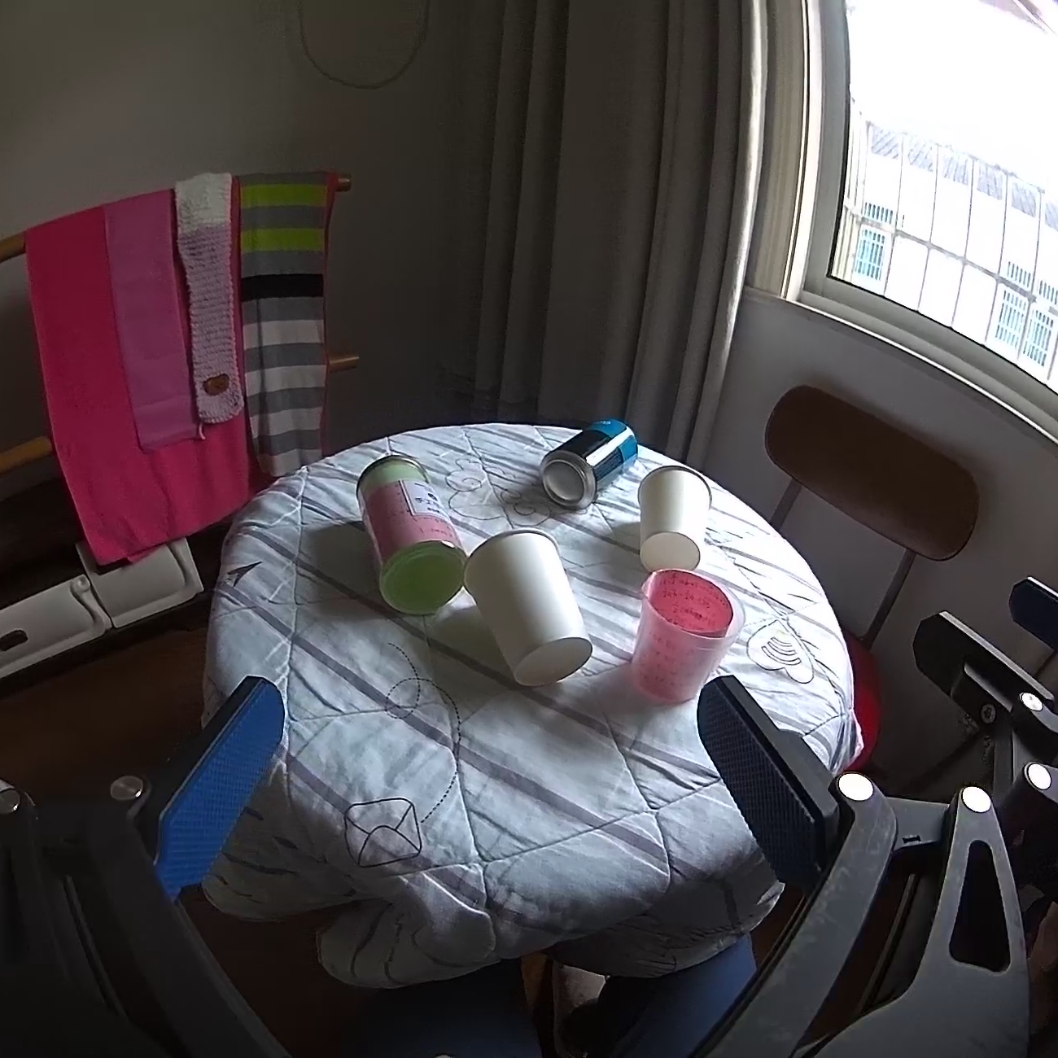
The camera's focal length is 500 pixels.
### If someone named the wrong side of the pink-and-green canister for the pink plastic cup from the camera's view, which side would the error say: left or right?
Left.

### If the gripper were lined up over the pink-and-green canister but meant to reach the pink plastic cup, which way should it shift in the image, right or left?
Right.

